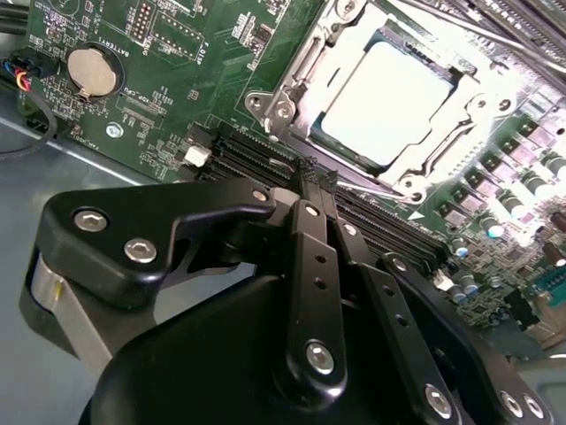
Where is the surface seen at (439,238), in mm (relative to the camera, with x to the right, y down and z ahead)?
(89, 16, 196)

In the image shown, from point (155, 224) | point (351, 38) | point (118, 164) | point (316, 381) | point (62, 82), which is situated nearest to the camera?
point (316, 381)

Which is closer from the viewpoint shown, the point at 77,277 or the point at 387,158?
the point at 77,277

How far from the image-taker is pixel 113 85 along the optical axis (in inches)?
5.89

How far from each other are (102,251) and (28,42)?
133 mm

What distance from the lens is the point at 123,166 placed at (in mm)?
177

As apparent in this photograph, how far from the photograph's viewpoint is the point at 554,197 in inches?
6.97

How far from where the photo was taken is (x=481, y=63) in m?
0.14

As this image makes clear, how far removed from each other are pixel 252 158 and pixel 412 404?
12.8cm

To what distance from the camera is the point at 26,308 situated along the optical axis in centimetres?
8.0

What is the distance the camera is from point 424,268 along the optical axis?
0.20 metres

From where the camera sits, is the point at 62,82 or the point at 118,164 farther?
the point at 118,164

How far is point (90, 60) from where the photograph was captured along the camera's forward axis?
0.14 meters

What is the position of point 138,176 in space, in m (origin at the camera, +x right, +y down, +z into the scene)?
(-0.073, -0.017, 0.179)

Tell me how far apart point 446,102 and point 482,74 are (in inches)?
0.72

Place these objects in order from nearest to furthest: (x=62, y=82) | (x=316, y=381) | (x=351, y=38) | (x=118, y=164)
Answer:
(x=316, y=381), (x=351, y=38), (x=62, y=82), (x=118, y=164)

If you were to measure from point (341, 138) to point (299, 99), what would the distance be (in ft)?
0.08

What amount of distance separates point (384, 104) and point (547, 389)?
6.41 inches

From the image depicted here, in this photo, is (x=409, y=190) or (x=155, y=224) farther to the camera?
(x=409, y=190)

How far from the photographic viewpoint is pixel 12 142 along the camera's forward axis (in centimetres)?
15.7

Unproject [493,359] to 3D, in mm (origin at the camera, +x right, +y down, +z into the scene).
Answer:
(54, 38, 89)

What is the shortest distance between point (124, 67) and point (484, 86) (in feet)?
0.50

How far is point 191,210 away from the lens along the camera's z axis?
0.09m
